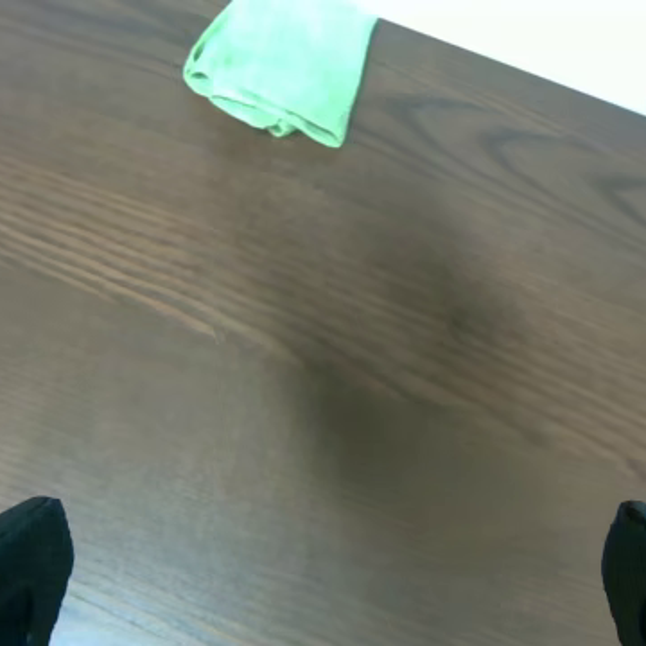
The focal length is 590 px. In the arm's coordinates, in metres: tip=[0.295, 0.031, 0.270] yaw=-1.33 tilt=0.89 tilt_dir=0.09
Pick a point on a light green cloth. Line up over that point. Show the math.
Light green cloth: at (275, 65)
Spot straight below the gripper: (243, 566)
Error right in the picture: about -0.003 m
Error up in the picture: about 0.357 m
Picture right, in the arm's axes = (cos(yaw), sin(yaw)) = (cos(-1.33), sin(-1.33)) = (0.238, -0.971)
Picture up, in the arm's axes = (-sin(yaw), cos(yaw)) = (0.971, 0.238)
Move = error right * picture right + error up * picture up = -0.003 * (0.238, -0.971) + 0.357 * (0.971, 0.238) = (0.346, 0.088) m
Goal = tip + move = (0.295, 0.031) + (0.346, 0.088) = (0.641, 0.119) m
Length of the move = sqrt(0.346^2 + 0.088^2) = 0.357 m
Already lined up (within 0.02 m)? 0.357 >= 0.02, so no
